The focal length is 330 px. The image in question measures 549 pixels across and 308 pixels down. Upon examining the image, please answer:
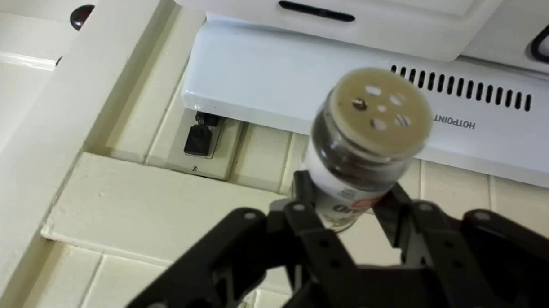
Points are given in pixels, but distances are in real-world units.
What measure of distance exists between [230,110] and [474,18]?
0.801 feet

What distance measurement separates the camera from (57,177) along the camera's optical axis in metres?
0.349

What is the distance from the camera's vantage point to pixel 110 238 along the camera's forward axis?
1.058ft

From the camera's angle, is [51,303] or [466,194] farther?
[466,194]

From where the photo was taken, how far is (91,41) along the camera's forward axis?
44.7 centimetres

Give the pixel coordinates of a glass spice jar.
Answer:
(367, 150)

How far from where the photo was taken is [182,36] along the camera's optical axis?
0.481 m

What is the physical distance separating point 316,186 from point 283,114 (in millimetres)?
208

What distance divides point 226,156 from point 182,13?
0.846ft

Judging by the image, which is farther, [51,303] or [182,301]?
[51,303]

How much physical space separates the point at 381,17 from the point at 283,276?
26.1 centimetres

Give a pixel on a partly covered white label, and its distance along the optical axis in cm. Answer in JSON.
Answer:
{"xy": [339, 191], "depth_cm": 14.0}

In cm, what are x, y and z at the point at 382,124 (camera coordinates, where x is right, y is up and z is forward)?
(3.9, 1.1, 11.9)

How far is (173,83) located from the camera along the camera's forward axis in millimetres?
435

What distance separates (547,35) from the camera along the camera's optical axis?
12.73 inches

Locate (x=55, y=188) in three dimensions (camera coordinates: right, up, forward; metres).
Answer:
(-0.224, -0.036, 0.343)

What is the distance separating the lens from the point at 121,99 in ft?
1.360

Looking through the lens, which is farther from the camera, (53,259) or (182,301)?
(53,259)

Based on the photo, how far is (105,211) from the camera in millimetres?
335
